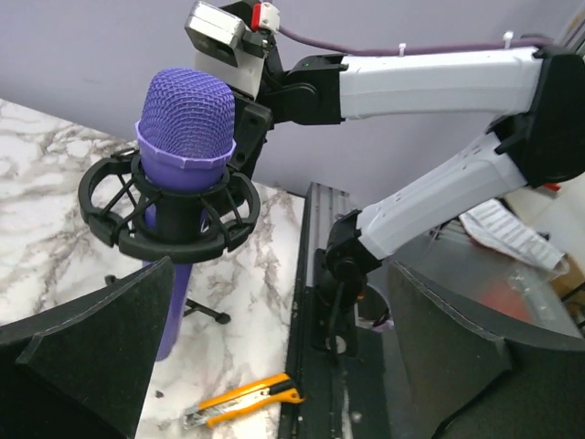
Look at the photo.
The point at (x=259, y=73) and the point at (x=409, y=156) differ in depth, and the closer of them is the point at (x=259, y=73).
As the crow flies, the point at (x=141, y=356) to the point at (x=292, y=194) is 703 millimeters.
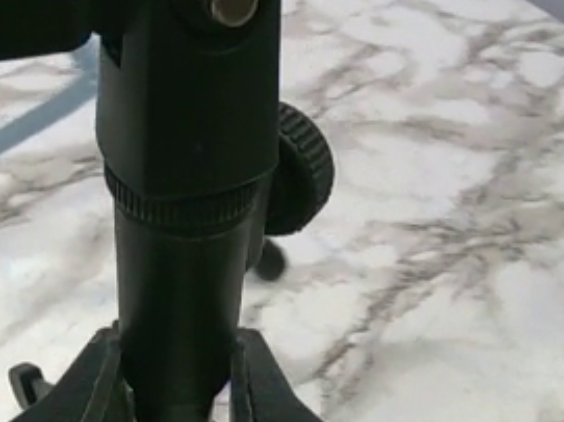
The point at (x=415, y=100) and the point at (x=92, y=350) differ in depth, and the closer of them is the point at (x=92, y=350).
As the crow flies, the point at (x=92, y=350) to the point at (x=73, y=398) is 20 millimeters.
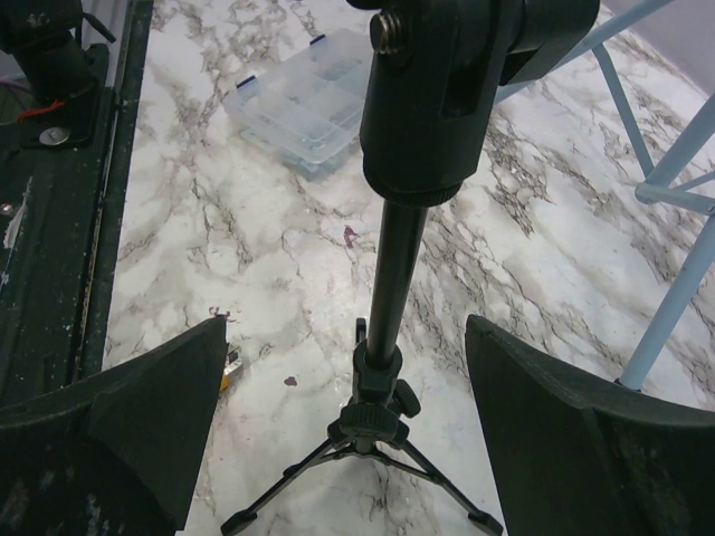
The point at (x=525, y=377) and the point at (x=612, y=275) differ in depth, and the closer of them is the point at (x=525, y=377).
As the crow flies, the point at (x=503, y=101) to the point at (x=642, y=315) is 308 millimeters.
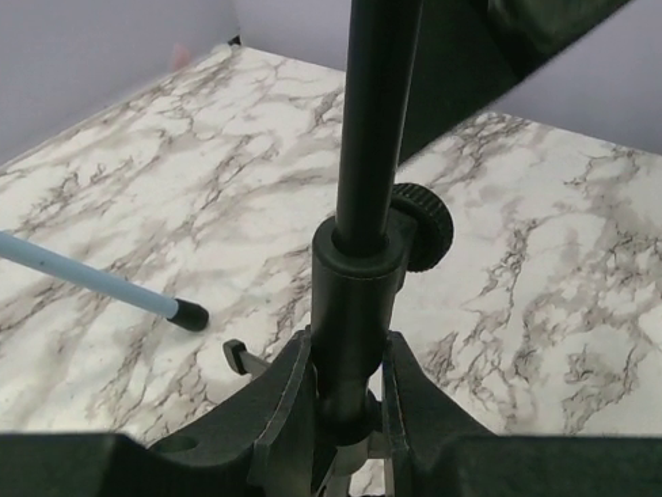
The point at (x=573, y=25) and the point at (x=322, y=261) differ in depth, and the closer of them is the point at (x=573, y=25).
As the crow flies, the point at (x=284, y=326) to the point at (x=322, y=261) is 290 millimeters.
